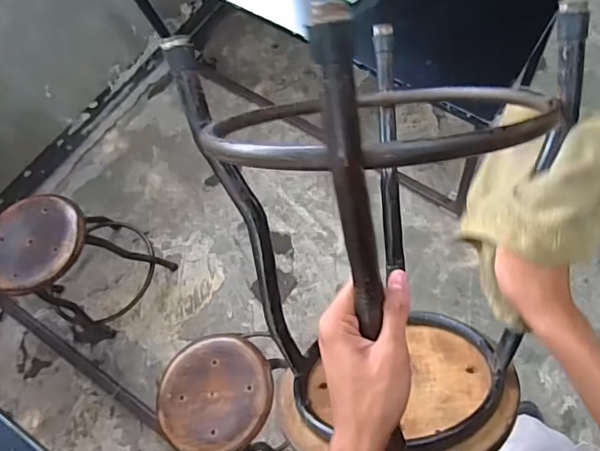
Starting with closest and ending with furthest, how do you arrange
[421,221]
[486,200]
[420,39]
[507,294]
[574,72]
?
1. [574,72]
2. [507,294]
3. [486,200]
4. [420,39]
5. [421,221]

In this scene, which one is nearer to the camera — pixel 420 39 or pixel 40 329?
pixel 420 39

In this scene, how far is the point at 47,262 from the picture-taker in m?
1.285

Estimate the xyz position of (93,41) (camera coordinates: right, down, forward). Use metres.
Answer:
(-0.628, -0.581, 1.613)

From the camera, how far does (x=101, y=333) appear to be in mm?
1612

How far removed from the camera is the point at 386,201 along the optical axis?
0.612m

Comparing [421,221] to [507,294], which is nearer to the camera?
[507,294]

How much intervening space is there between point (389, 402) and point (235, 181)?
10.27 inches

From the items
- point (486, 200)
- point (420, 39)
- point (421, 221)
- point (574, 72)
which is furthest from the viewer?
point (421, 221)

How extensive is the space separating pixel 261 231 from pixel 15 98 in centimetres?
131.7

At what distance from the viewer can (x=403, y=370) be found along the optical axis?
0.348 m

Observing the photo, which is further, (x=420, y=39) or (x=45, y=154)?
(x=45, y=154)

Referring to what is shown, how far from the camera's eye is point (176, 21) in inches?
69.75

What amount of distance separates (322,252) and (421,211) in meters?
0.344

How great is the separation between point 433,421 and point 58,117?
1.579 meters

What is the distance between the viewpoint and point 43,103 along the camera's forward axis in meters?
1.609

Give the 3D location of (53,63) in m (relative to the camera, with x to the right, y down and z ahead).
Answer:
(-0.713, -0.491, 1.562)

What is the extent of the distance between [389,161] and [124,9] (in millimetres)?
1585

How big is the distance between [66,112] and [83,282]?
0.545 metres

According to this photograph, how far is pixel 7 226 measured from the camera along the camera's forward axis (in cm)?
132.2

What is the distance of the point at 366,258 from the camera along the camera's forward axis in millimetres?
343

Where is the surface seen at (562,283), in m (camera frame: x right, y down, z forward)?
(0.237, 0.052, 0.410)

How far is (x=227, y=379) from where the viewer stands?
1126 mm
